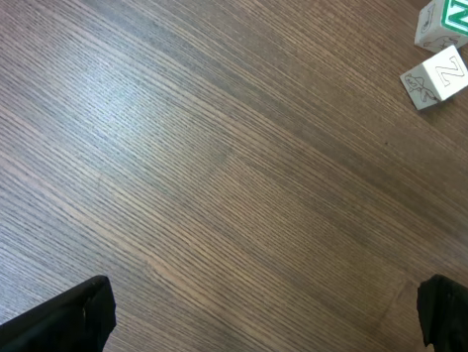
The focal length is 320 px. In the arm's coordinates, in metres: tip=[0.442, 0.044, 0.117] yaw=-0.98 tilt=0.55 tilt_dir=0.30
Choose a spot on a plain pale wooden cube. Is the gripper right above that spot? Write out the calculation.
Plain pale wooden cube: pixel (439, 77)
Where the gripper would land: (238, 239)
Offset right in the image ~ 0.136 m
Offset up in the image ~ 0.115 m
Image right, in the arm's axes = (cos(yaw), sin(yaw)) = (cos(-0.98), sin(-0.98)) = (0.557, -0.830)
Image up, in the arm's axes = (-sin(yaw), cos(yaw)) = (0.830, 0.557)
Move = offset right * image right + offset up * image up = 0.136 * (0.557, -0.830) + 0.115 * (0.830, 0.557) = (0.171, -0.049) m
Target = tip + move = (0.442, 0.044) + (0.171, -0.049) = (0.613, -0.005) m
Distance to move = sqrt(0.171**2 + (-0.049)**2) = 0.178 m
Lined up (within 0.02 m)? 0.178 >= 0.02, so no
